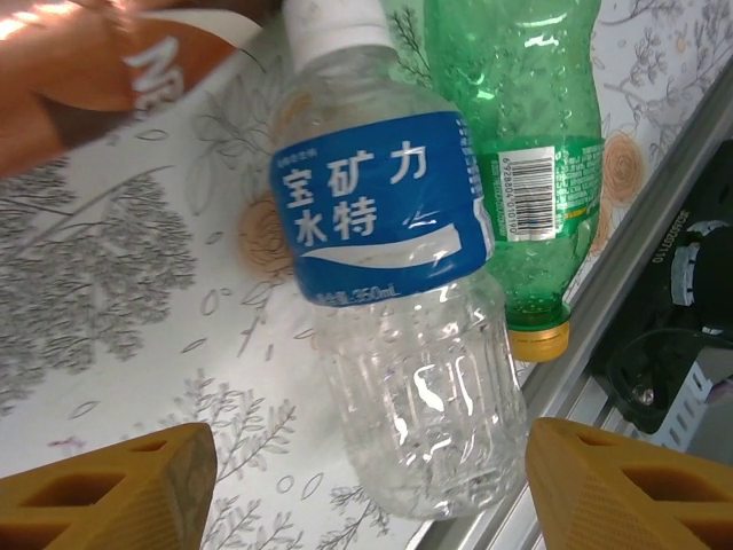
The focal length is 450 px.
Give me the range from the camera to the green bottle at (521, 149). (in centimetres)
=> Roughly 14.7 cm
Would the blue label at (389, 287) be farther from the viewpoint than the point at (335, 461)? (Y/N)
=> N
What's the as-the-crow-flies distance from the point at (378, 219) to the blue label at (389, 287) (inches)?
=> Roughly 0.7 in
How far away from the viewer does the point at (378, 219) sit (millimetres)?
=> Roughly 116 mm
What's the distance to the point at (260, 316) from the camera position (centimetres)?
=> Roughly 16.3 cm
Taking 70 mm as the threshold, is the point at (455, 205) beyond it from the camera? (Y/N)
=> Y
